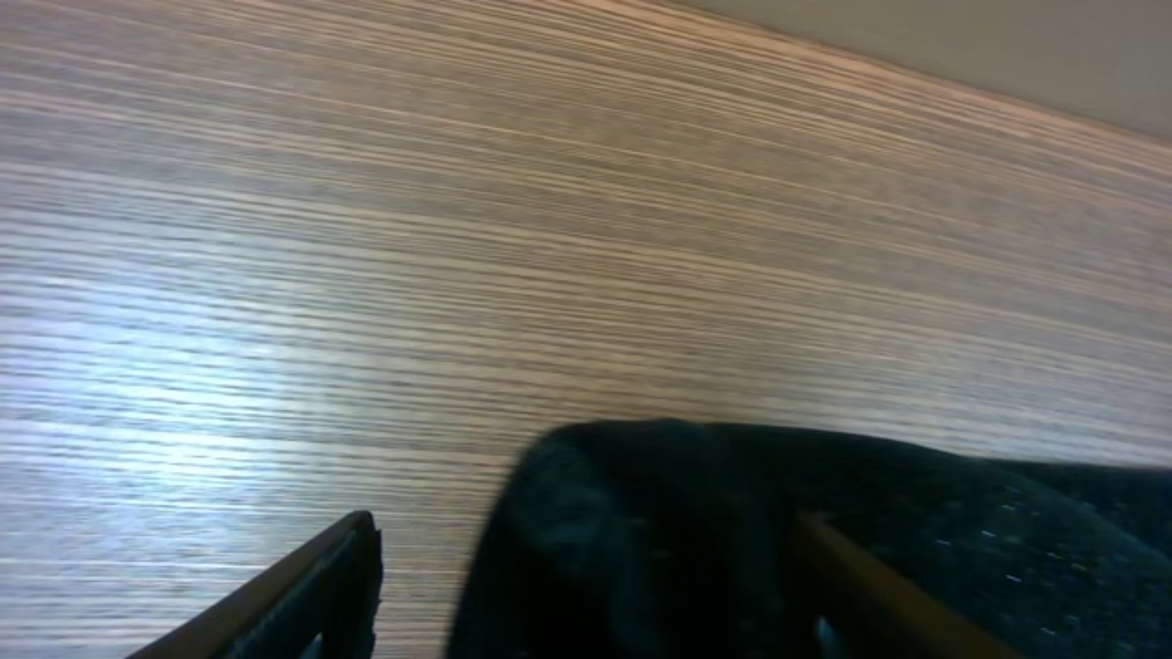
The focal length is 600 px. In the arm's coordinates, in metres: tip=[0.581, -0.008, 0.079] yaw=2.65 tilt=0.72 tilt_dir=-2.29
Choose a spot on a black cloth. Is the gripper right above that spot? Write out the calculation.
Black cloth: pixel (629, 566)
Going straight down, the gripper lands at: (527, 511)
Offset right in the image ≈ 0.029 m
Offset up in the image ≈ -0.015 m
Image right, in the arm's axes = (cos(yaw), sin(yaw)) = (cos(2.65), sin(2.65)) = (-0.882, 0.472)
Image up, in the arm's axes = (-sin(yaw), cos(yaw)) = (-0.472, -0.882)
Move = offset right × image right + offset up × image up = 0.029 × (-0.882, 0.472) + (-0.015) × (-0.472, -0.882) = (-0.018, 0.027) m
Target = tip + move = (0.581, -0.008) + (-0.018, 0.027) = (0.563, 0.019) m
Distance to move = √((-0.018)² + 0.027²) = 0.032 m
Lined up (within 0.02 m)? 0.032 ≥ 0.02, so no
